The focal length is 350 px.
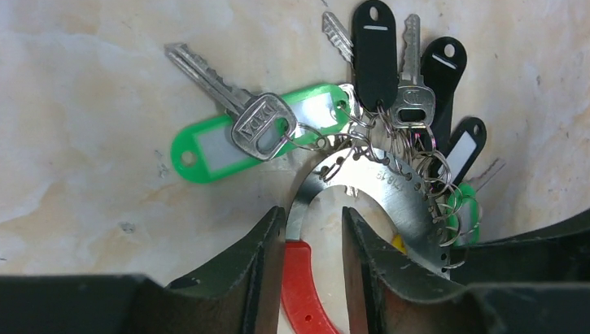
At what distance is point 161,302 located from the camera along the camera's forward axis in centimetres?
4.0

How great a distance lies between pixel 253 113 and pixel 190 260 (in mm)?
64

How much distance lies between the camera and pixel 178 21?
0.124 m

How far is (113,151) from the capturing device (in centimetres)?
12.3

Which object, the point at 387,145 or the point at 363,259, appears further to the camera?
the point at 387,145

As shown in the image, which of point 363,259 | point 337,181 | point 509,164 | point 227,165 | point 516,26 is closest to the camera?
point 363,259

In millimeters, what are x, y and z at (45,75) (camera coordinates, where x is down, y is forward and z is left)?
(-28, 112, 77)

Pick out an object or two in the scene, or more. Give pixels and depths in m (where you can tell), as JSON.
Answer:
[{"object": "keyring", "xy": [385, 194]}, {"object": "keys", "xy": [259, 125], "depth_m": 0.140}]

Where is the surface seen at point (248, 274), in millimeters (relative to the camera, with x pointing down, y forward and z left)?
(24, 80, 10)

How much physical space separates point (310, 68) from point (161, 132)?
6.4 centimetres

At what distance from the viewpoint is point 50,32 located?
110mm

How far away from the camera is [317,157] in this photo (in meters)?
0.156

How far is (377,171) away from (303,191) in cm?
3.8

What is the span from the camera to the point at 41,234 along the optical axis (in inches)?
4.71

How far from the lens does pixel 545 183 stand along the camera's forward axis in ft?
0.773

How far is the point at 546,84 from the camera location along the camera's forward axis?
215 mm

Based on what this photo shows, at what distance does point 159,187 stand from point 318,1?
96 mm

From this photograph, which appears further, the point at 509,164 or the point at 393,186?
the point at 509,164
